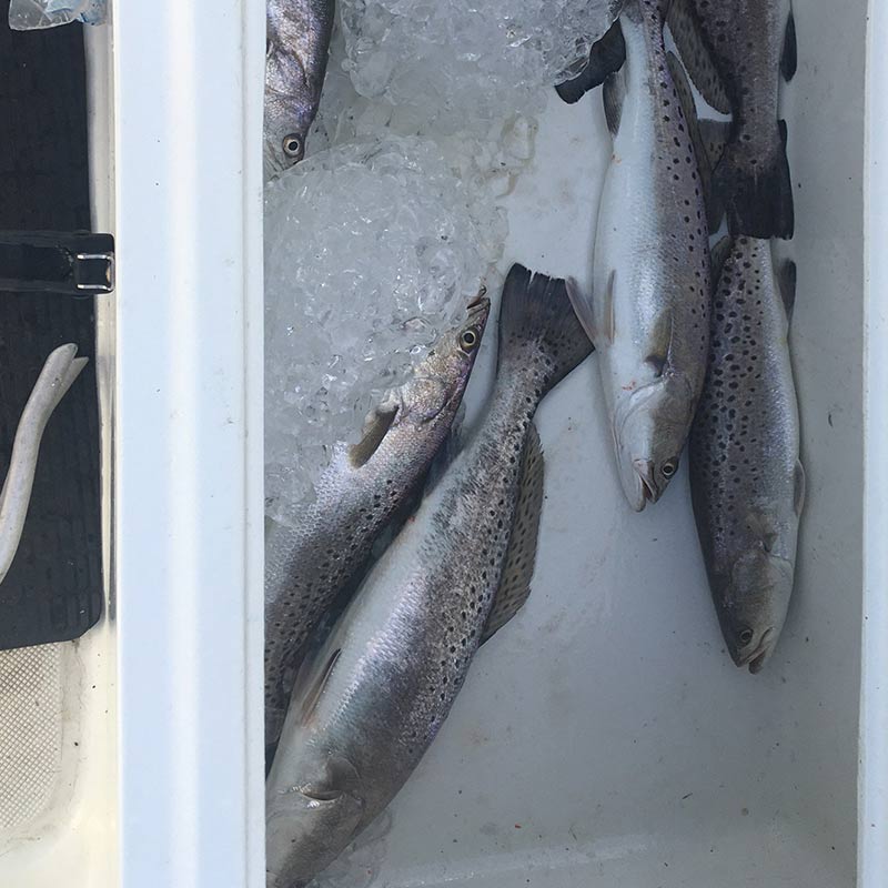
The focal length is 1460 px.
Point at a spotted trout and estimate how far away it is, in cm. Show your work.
Position in the image: (745, 431)
Endpoints: (674, 58), (758, 670)
Size in pixels = √((758 - 674)² + (670 - 58)²) = 618 px
Real size ≈ 43.0 cm
Distance = focal length × real size / size in pixels = 1460 × 43.0 / 618 = 101.6 cm
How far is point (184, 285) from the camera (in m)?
0.728
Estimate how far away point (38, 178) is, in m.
0.825
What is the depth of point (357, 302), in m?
0.931
